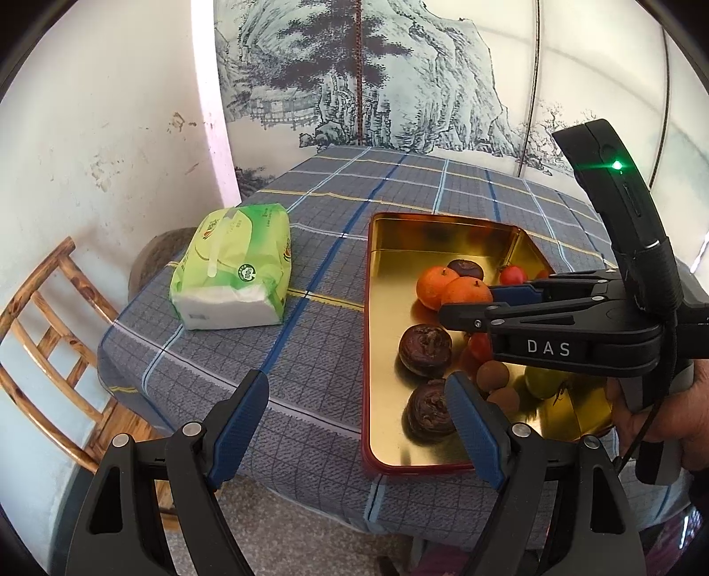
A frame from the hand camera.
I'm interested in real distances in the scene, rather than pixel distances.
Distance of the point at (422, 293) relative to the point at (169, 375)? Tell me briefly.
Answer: roughly 23.0 centimetres
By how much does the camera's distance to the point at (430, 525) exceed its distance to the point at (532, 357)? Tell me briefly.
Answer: Roughly 2.5 centimetres farther from the camera.
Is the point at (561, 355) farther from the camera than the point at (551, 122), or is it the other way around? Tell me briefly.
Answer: That would be the point at (551, 122).
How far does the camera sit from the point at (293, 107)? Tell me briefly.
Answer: It's about 67.3 centimetres away.
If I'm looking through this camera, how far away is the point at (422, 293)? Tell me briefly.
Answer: 22.9 centimetres or so.
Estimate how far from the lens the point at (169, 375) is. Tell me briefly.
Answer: Roughly 18.6 centimetres.
